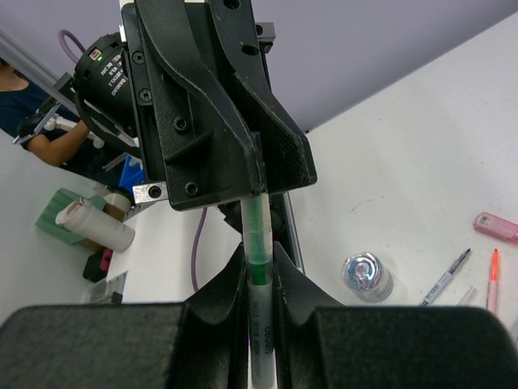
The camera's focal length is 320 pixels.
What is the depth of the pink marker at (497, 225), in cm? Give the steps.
Actual span ≈ 2.7 cm
Opposite edges: (493, 237), (501, 218)
Span in pixels = √((501 - 493)² + (237 - 218)²) = 21 px
Depth = focal length · actual span / span in pixels = 320 · 2.7 / 21 = 41.1 cm
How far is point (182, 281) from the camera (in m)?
0.710
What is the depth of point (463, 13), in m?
0.636
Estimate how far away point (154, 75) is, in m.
0.129
